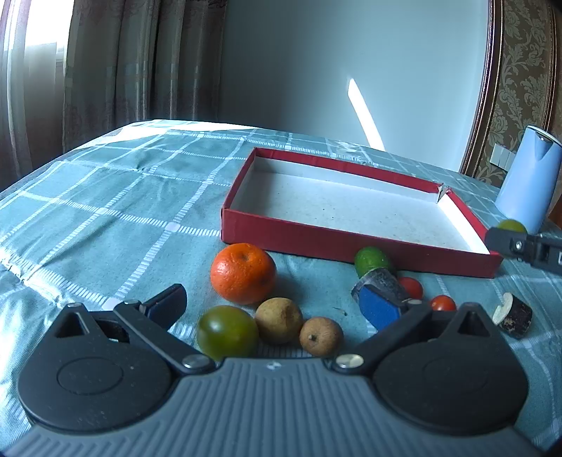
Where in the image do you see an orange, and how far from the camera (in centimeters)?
(242, 273), 16.4 centimeters

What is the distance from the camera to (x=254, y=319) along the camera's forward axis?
0.151 m

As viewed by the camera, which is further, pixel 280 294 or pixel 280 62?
pixel 280 62

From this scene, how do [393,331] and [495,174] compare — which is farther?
[495,174]

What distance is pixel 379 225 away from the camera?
0.965ft

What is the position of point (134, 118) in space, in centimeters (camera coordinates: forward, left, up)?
(77.1, 48.8, 36.4)

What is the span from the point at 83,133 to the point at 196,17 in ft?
2.374

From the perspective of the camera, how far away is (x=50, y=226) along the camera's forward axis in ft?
0.658

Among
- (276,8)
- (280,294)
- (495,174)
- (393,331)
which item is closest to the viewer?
(393,331)

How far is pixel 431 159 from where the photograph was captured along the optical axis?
3.303 ft

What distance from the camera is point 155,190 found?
0.297 m

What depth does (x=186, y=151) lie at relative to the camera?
0.425 meters

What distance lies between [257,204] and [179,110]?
40.07 inches

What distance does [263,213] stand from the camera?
28.0 cm

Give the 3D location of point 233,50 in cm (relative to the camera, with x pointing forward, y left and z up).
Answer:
(110.3, 20.5, 86.5)

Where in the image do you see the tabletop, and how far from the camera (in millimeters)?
(105, 210), 243 millimeters

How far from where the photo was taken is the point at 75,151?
0.397 m

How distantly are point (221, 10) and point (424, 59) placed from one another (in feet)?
3.262

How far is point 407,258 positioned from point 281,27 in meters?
1.224
